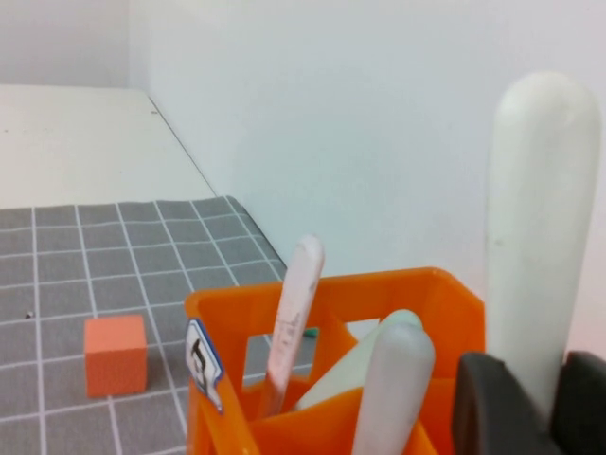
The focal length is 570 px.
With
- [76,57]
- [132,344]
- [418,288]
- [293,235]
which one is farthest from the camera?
[76,57]

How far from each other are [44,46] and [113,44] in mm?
116

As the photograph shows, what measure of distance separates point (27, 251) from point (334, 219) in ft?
0.88

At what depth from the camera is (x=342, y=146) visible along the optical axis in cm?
42.7

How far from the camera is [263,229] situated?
0.59 meters

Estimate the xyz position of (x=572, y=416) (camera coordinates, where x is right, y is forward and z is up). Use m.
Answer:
(0.052, 0.110, -0.034)

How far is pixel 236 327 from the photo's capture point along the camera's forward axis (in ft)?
0.85

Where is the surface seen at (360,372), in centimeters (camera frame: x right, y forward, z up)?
(2.3, 22.2, -5.1)

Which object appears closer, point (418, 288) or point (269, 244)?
point (418, 288)

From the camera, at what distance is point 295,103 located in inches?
19.19

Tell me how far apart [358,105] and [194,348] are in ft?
0.77

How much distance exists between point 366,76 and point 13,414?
0.998 feet

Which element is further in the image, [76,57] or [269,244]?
[76,57]

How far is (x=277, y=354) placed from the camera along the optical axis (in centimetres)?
25.5

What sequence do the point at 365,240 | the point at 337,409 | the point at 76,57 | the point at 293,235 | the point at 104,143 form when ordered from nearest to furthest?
the point at 337,409
the point at 365,240
the point at 293,235
the point at 104,143
the point at 76,57

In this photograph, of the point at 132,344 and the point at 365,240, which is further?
the point at 365,240

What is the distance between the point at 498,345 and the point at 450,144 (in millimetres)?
207

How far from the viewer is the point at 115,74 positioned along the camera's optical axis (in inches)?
42.83

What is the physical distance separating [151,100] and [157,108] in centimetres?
4.1

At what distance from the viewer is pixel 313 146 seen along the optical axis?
469mm

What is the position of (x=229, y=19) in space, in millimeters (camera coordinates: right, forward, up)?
(-74, 602, 230)

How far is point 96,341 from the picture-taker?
14.01 inches

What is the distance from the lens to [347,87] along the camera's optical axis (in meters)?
0.41
